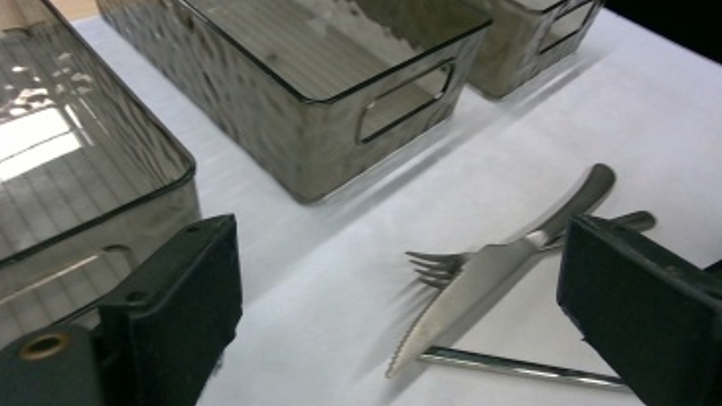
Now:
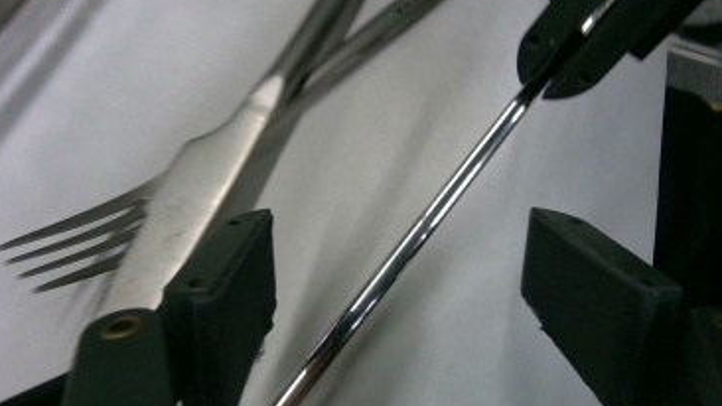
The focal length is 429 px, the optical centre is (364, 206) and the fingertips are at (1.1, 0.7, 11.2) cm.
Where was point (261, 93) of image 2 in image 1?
[532, 236]
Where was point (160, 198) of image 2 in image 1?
[471, 265]
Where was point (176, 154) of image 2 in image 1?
[482, 247]
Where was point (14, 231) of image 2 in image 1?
[379, 249]
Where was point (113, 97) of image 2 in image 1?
[441, 203]
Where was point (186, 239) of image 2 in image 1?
[479, 292]
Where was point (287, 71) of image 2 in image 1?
[548, 231]
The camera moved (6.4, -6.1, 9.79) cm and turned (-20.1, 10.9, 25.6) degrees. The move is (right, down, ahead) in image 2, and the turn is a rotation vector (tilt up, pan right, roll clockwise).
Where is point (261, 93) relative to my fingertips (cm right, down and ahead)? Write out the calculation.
Match in image 1: (532, 236)
Lens distortion: small
With the camera's turn undone = (532, 236) rotated by (20.1, -10.9, -25.6) degrees = (416, 29)
Shift in x = 416 - 261 = 155 px
Pixels from centre = 416 - 364 = 52 px
Depth = (focal length · move right - pixels from centre · move ahead) / shift = (429 · 6.4 - 52 · 9.79) / 155 = (2745.6 - 509.08) / 155 = 2236.52 / 155 = 14.4 cm
Right of the camera = (x - centre x) · depth / focal length = (261 - 364) · 14.4 / 429 = -3.5 cm
Down from the camera = (y - centre y) · depth / focal length = (93 - 206) · 14.4 / 429 = -3.8 cm
From the fingertips = (right, down, depth) - fingertips = (-3.5, -3.8, 14.4) - (1.1, 0.7, 11.2) = (-4.6, -4.5, 3.2) cm
Would closing now pinch that exact spot? no
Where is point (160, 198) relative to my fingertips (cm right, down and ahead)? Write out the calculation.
Match in image 1: (471, 265)
Lens distortion: small
With the camera's turn undone = (471, 265) rotated by (20.1, -10.9, -25.6) degrees = (372, 83)
Shift in x = 372 - 160 = 212 px
Pixels from centre = 372 - 364 = 8 px
Depth = (focal length · move right - pixels from centre · move ahead) / shift = (429 · 6.4 - 8 · 9.79) / 212 = (2745.6 - 78.32) / 212 = 2667.28 / 212 = 12.6 cm
Right of the camera = (x - centre x) · depth / focal length = (160 - 364) · 12.6 / 429 = -6.0 cm
Down from the camera = (y - centre y) · depth / focal length = (198 - 206) · 12.6 / 429 = -0.2 cm
From the fingertips = (right, down, depth) - fingertips = (-6.0, -0.2, 12.6) - (1.1, 0.7, 11.2) = (-7.1, -0.9, 1.4) cm
Would closing now pinch that exact spot? no
